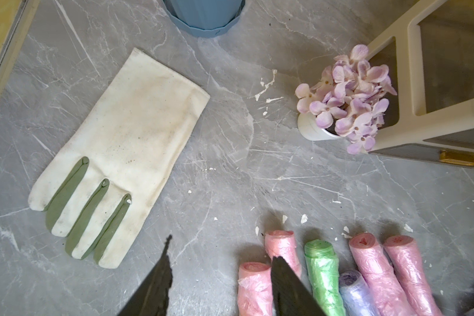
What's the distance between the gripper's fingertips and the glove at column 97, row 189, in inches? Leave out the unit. 8.7
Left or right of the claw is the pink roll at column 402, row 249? right
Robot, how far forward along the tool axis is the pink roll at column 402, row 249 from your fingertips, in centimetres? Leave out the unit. 11.9
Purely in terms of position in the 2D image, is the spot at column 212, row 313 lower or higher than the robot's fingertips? lower
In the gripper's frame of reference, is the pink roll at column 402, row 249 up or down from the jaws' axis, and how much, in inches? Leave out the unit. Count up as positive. -5.3
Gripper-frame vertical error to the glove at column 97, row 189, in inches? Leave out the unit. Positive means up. -2.5
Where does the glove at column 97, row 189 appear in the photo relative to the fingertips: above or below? above
